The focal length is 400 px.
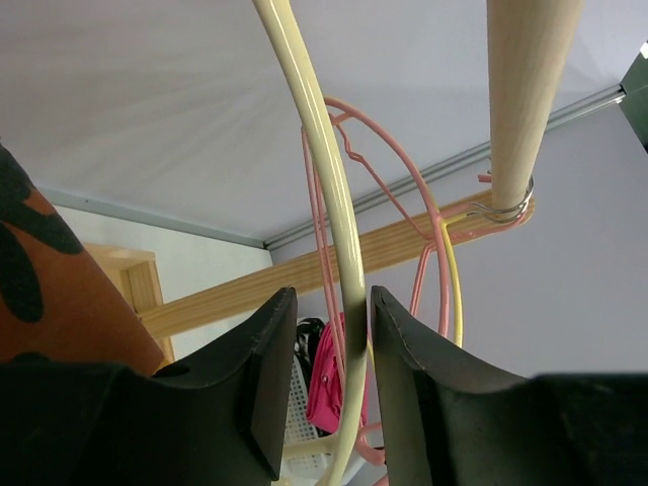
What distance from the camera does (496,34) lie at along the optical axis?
5.42 inches

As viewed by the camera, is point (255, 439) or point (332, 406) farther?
point (332, 406)

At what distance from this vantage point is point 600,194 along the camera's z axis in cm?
88.2

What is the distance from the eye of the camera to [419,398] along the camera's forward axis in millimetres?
65

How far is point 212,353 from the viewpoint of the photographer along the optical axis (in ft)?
0.277

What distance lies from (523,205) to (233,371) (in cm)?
31.9

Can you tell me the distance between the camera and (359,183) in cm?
98.7

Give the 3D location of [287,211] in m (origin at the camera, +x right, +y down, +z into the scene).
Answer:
(-0.106, -0.082, 1.000)

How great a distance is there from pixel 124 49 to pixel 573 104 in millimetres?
935

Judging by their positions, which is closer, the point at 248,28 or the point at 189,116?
the point at 248,28

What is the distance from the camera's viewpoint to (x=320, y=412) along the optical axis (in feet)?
2.464

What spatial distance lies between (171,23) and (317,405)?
65.6 cm

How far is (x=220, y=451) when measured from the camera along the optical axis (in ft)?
0.206

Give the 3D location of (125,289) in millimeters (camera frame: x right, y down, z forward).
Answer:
(-323, 72, 622)

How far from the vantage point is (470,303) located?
0.961 meters

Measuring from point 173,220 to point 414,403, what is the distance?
817 mm

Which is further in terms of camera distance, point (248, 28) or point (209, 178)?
point (209, 178)

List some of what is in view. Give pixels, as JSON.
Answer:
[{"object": "hanger", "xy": [339, 203]}]
